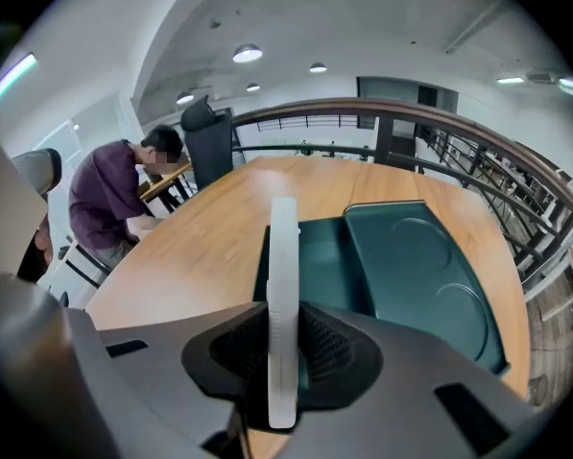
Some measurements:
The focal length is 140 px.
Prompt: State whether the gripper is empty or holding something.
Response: Holding something

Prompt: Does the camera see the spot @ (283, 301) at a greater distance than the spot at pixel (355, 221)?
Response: No

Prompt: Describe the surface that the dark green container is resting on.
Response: It is resting on a light brown wooden tabletop.

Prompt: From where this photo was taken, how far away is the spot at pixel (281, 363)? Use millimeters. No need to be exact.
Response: 84 mm

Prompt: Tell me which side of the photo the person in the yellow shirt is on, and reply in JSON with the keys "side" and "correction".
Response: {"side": "left", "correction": "The person's shirt is purple, not yellow."}

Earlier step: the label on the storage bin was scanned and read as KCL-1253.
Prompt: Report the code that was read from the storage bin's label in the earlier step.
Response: The code read from the storage bin's label was KCL-1253.

